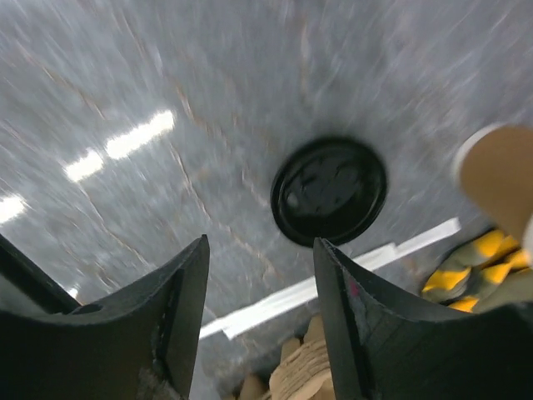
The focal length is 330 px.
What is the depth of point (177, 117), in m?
0.216
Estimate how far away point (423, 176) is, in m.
0.268
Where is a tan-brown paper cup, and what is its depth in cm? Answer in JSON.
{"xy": [493, 162], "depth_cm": 22.8}
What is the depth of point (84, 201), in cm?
23.4
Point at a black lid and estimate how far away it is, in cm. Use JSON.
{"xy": [328, 193], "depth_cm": 25.4}
